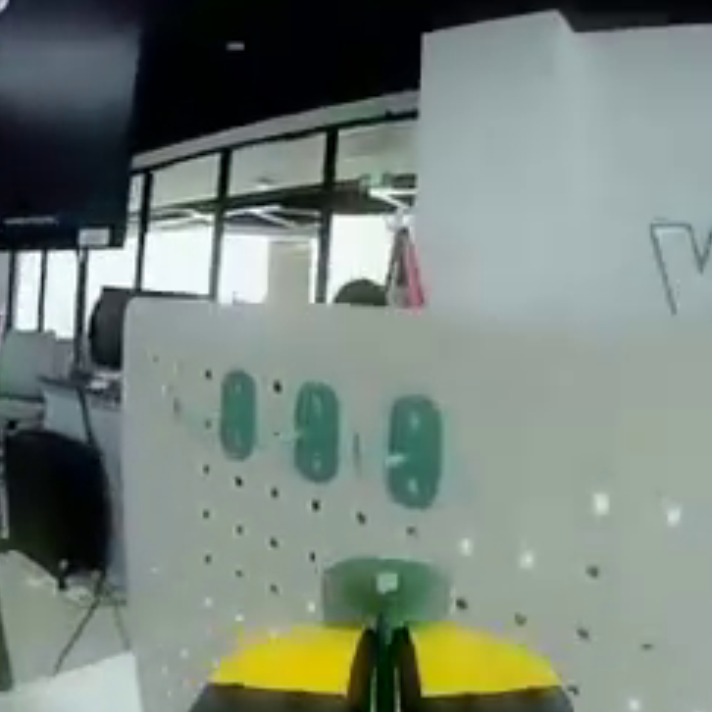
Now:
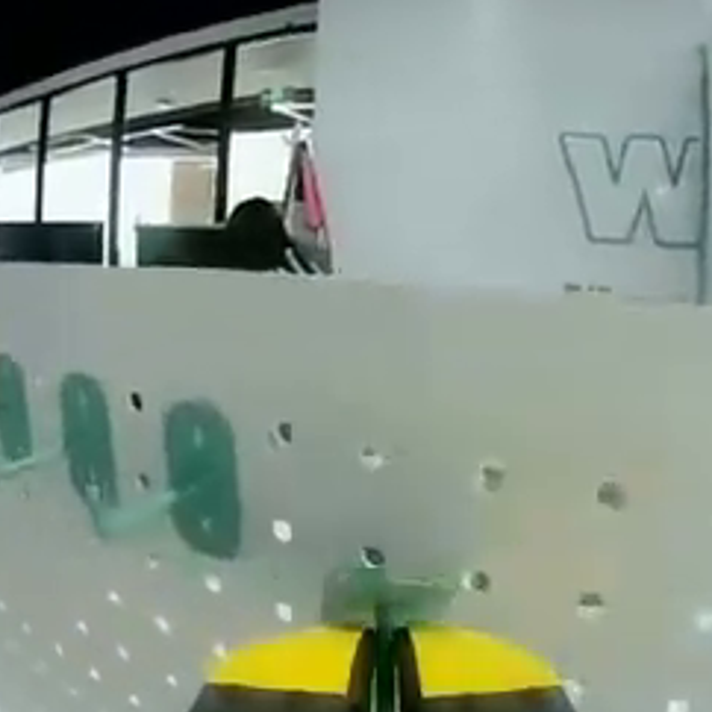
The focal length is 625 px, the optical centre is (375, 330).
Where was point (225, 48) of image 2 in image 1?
[326, 132]
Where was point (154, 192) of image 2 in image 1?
[252, 269]
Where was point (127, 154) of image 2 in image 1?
[228, 230]
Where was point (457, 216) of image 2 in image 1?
[550, 303]
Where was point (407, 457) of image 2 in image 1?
[563, 415]
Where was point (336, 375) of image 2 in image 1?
[520, 366]
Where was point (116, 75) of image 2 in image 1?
[219, 152]
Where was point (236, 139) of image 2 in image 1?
[338, 222]
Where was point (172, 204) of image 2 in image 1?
[269, 282]
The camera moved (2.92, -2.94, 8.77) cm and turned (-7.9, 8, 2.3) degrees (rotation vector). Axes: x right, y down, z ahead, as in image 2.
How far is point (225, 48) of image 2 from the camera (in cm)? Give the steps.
Same point in image 1: (326, 132)
Lens distortion: too large to triangulate
Depth by eye: about 371.2 cm
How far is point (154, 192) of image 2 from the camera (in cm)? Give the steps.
Same point in image 1: (252, 269)
Lens distortion: too large to triangulate
Depth by eye: about 406.8 cm
